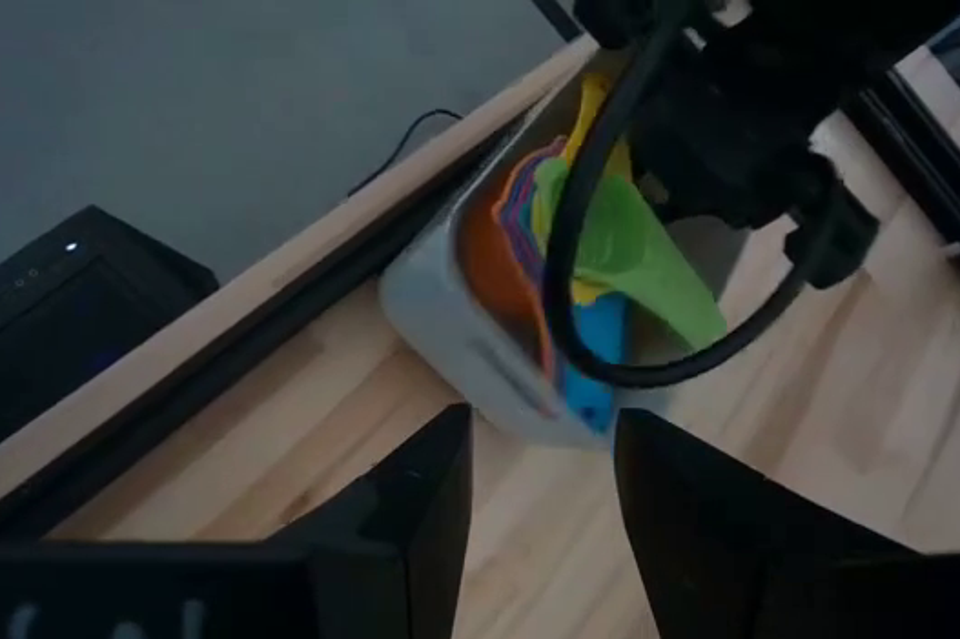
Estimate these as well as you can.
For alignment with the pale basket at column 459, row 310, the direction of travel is left.
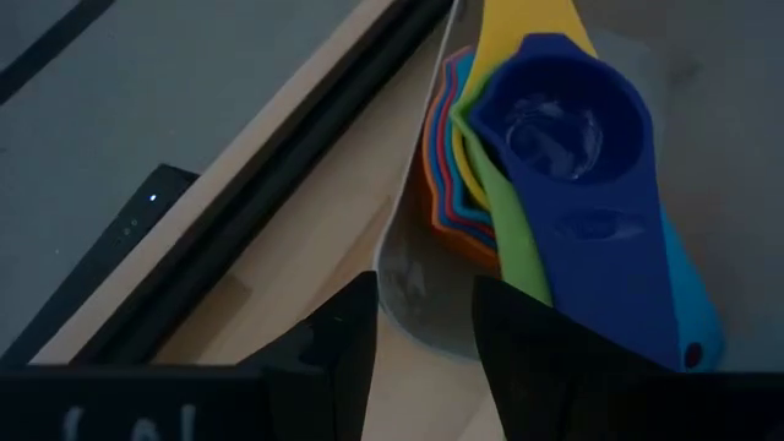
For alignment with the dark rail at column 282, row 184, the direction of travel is left.
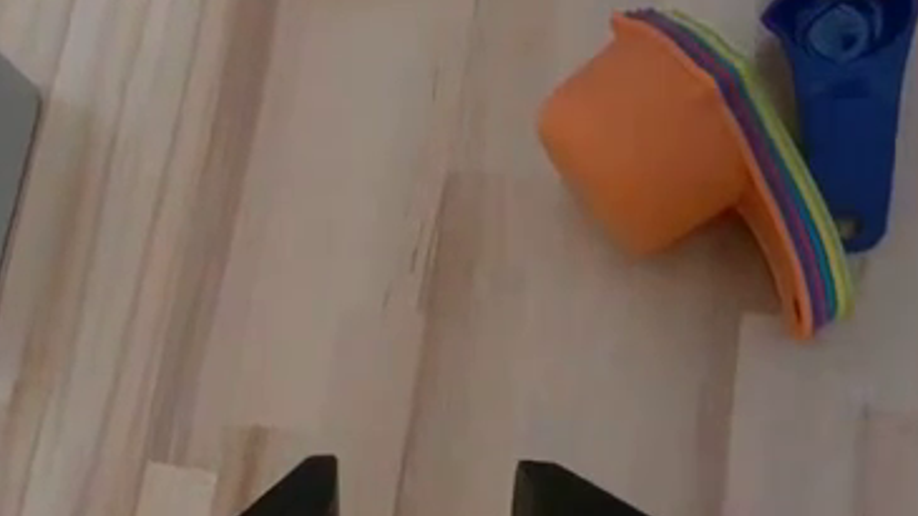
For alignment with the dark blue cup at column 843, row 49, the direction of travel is right.
